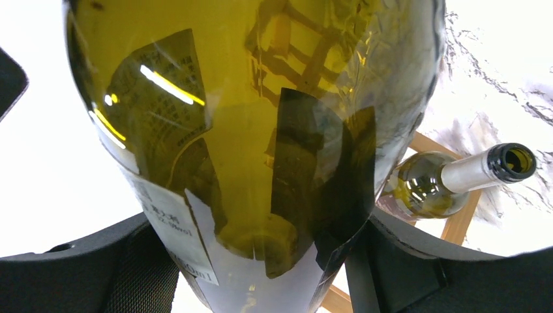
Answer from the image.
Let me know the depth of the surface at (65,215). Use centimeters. The depth is 68.3 cm.
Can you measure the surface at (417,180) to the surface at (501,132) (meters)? It's about 0.104 m.
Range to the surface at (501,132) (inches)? The camera is 11.5 in from the surface at (501,132).
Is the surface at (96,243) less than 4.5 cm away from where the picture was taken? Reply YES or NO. NO
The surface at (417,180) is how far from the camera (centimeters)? Close to 29.0 cm.
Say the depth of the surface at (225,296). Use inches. I'd say 3.6 in.
